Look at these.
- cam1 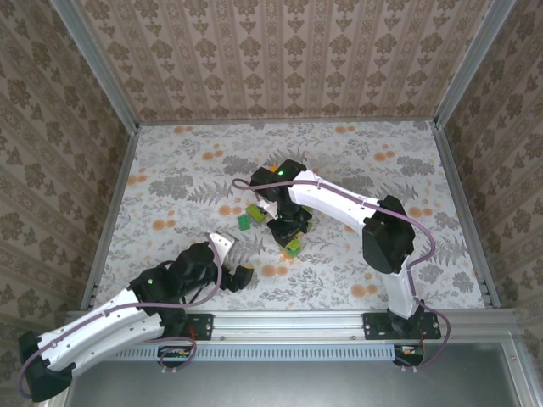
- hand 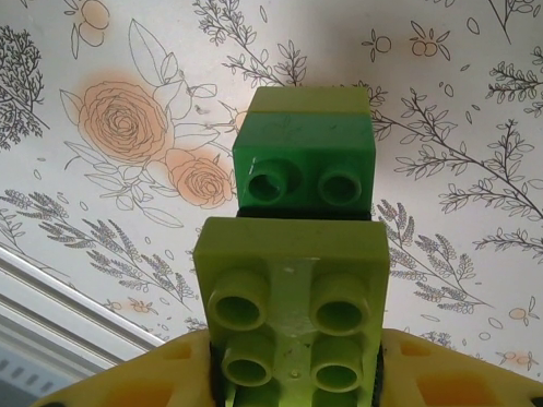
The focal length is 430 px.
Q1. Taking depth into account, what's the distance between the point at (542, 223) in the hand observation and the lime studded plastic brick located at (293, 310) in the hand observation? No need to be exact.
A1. 16cm

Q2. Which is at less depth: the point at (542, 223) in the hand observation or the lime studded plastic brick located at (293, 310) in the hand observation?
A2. the lime studded plastic brick located at (293, 310) in the hand observation

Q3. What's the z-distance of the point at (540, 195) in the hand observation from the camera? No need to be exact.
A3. 17cm

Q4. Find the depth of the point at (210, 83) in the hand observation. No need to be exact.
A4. 17cm

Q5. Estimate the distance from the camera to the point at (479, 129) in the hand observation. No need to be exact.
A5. 16cm

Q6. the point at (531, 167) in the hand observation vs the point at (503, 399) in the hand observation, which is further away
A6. the point at (531, 167) in the hand observation

